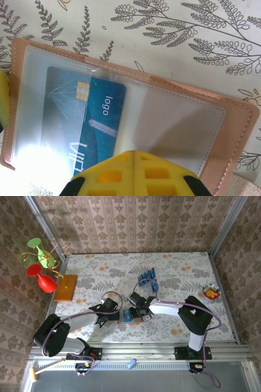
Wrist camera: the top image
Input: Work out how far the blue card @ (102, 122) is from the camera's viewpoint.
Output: 0.106 m
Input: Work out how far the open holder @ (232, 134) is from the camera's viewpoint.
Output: 0.089 m
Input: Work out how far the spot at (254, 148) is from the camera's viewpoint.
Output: 0.087 m
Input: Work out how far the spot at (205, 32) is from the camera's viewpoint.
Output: 0.085 m
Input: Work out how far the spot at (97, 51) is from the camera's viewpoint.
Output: 0.102 m
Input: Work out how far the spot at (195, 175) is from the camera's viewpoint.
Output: 0.064 m
